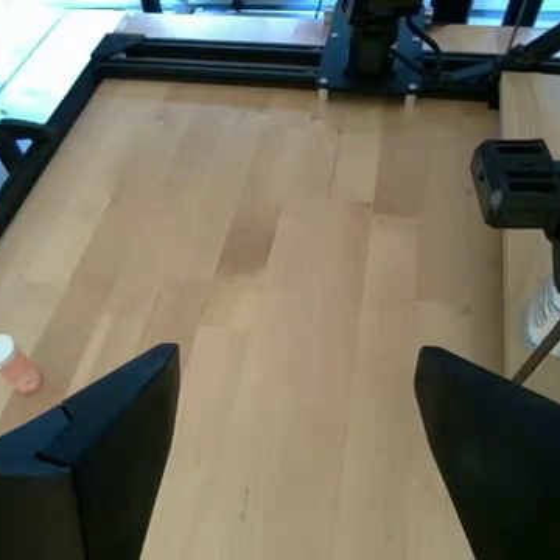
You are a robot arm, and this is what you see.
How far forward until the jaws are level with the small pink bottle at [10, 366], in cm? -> Something like 24.7 cm.
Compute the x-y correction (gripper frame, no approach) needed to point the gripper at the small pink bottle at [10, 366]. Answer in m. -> You'd move 0.201 m left and 0.137 m down.
